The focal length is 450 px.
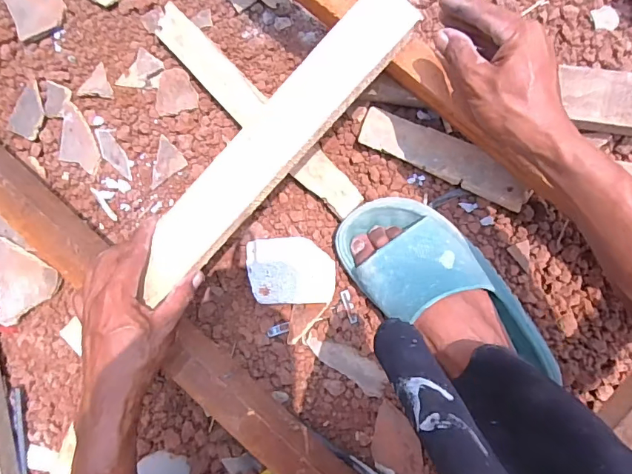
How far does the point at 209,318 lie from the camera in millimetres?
596

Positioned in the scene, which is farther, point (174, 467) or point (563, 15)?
point (174, 467)

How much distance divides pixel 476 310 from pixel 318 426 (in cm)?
24.6

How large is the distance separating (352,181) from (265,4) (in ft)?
0.821

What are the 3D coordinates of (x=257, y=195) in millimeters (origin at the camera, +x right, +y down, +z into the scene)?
(-55, -39, 425)

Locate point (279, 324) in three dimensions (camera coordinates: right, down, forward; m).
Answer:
(-0.045, 0.108, 0.561)

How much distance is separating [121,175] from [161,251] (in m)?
0.219

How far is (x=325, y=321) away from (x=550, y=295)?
26.0cm

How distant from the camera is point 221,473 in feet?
1.912

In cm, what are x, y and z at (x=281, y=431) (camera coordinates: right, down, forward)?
(-3.6, 20.0, 47.1)

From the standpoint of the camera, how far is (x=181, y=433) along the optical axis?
590 mm

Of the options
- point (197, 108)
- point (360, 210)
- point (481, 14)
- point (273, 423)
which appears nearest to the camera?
point (481, 14)

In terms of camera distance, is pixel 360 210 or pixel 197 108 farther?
pixel 197 108

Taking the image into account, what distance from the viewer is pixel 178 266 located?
0.435 metres

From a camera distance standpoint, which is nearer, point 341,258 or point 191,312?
point 341,258

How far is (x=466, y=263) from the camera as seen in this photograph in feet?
1.558

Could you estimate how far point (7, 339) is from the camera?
632 mm

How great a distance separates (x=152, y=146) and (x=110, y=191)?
3.24 inches

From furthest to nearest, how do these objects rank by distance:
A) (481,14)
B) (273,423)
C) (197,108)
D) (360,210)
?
(197,108), (360,210), (273,423), (481,14)

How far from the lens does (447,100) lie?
0.432 m

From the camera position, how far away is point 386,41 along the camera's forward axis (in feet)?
1.320

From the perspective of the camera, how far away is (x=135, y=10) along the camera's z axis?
0.596 m

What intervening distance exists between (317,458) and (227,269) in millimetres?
243
